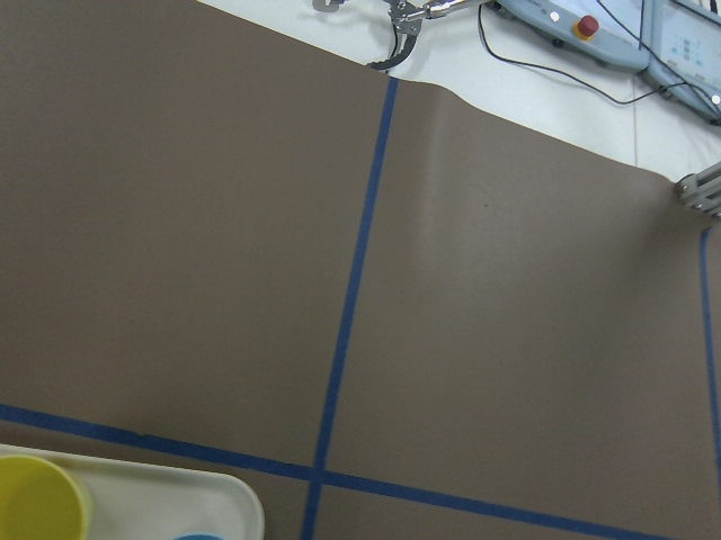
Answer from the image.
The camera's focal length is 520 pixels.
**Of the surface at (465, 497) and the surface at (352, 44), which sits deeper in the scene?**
the surface at (352, 44)

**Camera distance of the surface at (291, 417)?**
41.1 cm

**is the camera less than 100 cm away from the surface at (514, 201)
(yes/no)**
yes

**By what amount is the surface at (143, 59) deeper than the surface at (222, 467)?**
8.5 cm

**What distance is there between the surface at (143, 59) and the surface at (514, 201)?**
38.2 cm

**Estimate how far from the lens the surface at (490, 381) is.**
47.2 cm

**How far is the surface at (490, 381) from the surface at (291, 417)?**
18.3 cm

